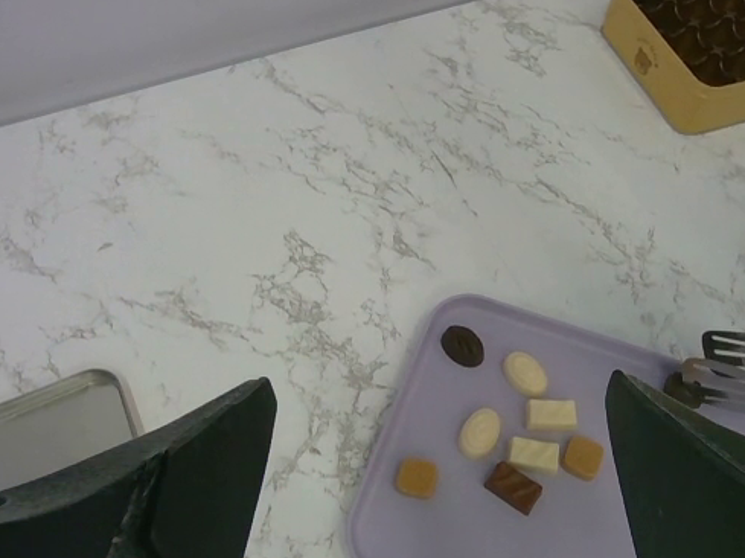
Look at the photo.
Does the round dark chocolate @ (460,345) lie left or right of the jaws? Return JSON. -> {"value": "right"}
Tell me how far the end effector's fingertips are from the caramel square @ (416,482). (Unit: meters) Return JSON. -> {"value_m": 0.268}
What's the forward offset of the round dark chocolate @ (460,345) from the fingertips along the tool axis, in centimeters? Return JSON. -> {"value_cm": 19.0}
